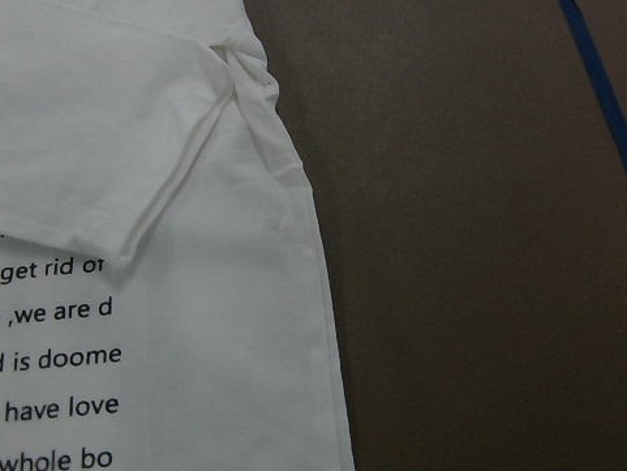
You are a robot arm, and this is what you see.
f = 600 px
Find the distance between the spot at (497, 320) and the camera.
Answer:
~0.288m
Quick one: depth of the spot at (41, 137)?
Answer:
~0.313m
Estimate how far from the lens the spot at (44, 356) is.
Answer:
~0.280m
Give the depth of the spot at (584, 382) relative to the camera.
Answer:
~0.279m
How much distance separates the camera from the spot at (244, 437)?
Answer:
~0.270m
